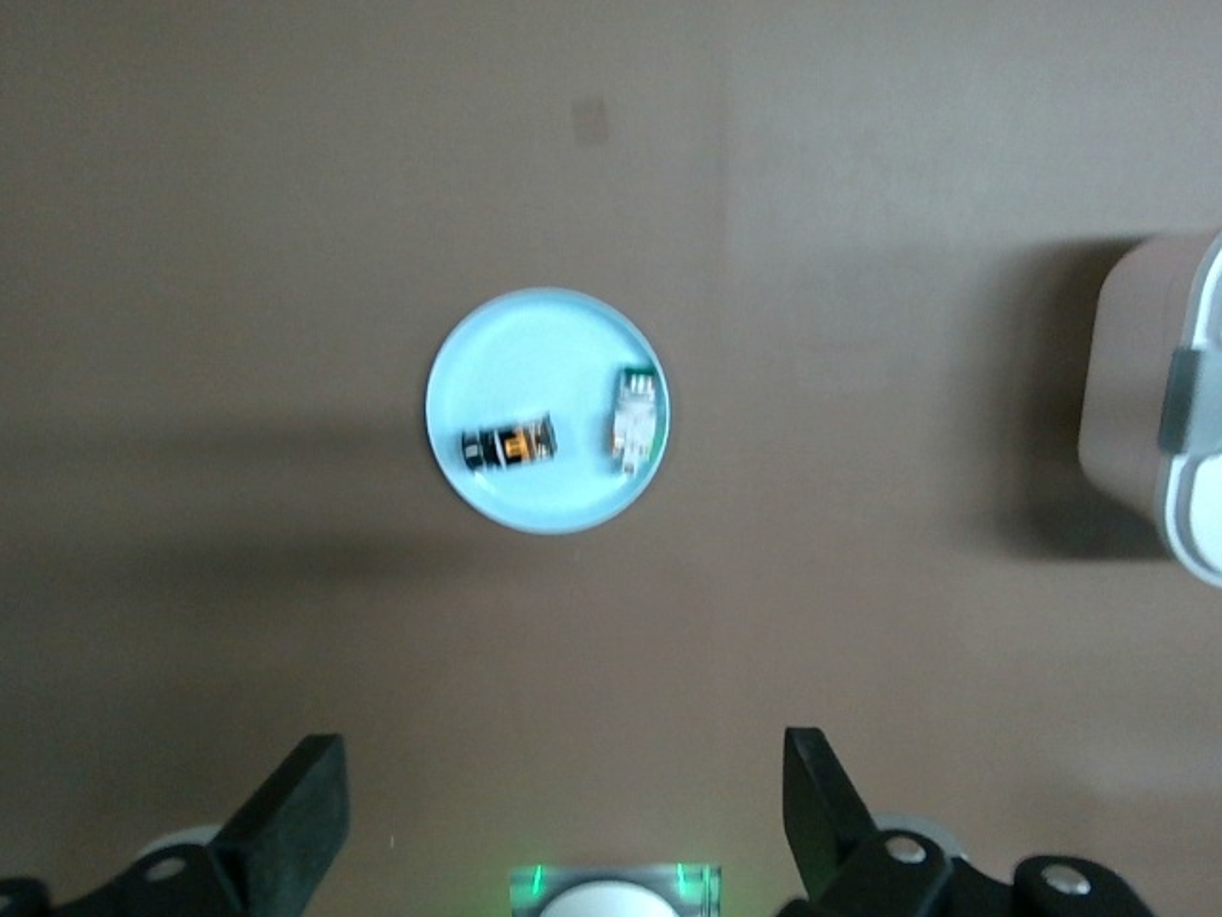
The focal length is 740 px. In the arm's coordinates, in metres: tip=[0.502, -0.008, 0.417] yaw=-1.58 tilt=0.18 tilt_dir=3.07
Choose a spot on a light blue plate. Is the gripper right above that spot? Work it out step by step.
Light blue plate: pixel (531, 354)
Going straight down, the gripper lands at: (609, 399)
Error right in the picture ~ -0.059 m
Error up in the picture ~ 0.035 m
Picture right, in the arm's axes = (cos(yaw), sin(yaw)) = (cos(-1.58), sin(-1.58)) = (-0.009, -1.000)
Picture up, in the arm's axes = (-sin(yaw), cos(yaw)) = (1.000, -0.009)
Move = error right * picture right + error up * picture up = -0.059 * (-0.009, -1.000) + 0.035 * (1.000, -0.009) = (0.036, 0.059) m
Target = tip + move = (0.502, -0.008) + (0.036, 0.059) = (0.538, 0.051) m
Distance to move = sqrt(0.036**2 + 0.059**2) = 0.069 m
Lined up (within 0.02 m)? 0.069 >= 0.02, so no
